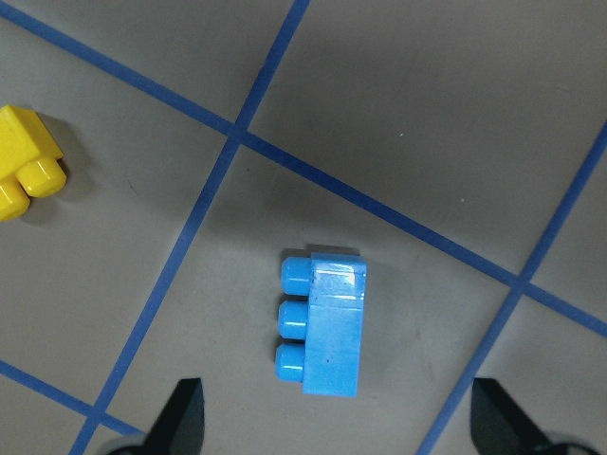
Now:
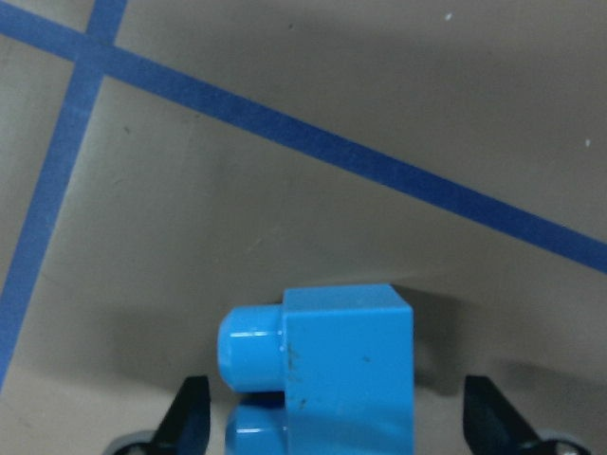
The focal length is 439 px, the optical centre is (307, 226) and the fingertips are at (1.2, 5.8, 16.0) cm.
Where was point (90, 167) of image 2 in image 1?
[228, 185]
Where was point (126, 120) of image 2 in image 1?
[248, 165]
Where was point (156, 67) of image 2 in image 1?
[265, 143]
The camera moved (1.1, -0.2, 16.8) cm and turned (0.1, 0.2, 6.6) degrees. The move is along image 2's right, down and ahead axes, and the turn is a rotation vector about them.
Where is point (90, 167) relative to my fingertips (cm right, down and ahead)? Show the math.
Same point in image 1: (228, 185)
Lens distortion: small
With the camera's turn undone = (228, 185) rotated by (-0.1, -0.2, -6.6) degrees = (222, 195)
Parallax in x = 222 − 90 = 132 px
Pixels from centre = 222 − 307 = -85 px
Depth = (focal length × move right − pixels from centre × move ahead) / parallax = (439 × 1.1 − (-85) × 16.8) / 132 = (482.9 − (-1428)) / 132 = 1910.9 / 132 = 14.5 cm
Right of the camera = (x − centre x) × depth / focal length = (90 − 307) × 14.5 / 439 = -7.2 cm
Down from the camera = (y − centre y) × depth / focal length = (167 − 226) × 14.5 / 439 = -1.9 cm
Offset = (right, down, depth) − fingertips = (-7.2, -1.9, 14.5) − (1.2, 5.8, 16.0) = (-8.4, -7.7, -1.5) cm
Would the fingertips close on that exact spot? no
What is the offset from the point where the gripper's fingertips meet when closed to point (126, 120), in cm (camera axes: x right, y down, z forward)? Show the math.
Same point in image 1: (248, 165)
Lens distortion: small
With the camera's turn undone = (248, 165) rotated by (-0.1, -0.2, -6.6) degrees = (240, 173)
Parallax in x = 240 − 126 = 114 px
Pixels from centre = 240 − 307 = -67 px
Depth = (focal length × move right − pixels from centre × move ahead) / parallax = (439 × 1.1 − (-67) × 16.8) / 114 = (482.9 − (-1125.6)) / 114 = 1608.5 / 114 = 14.1 cm
Right of the camera = (x − centre x) × depth / focal length = (126 − 307) × 14.1 / 439 = -5.8 cm
Down from the camera = (y − centre y) × depth / focal length = (120 − 226) × 14.1 / 439 = -3.4 cm
Offset = (right, down, depth) − fingertips = (-5.8, -3.4, 14.1) − (1.2, 5.8, 16.0) = (-7.0, -9.2, -1.9) cm
Would the fingertips close on that exact spot? no
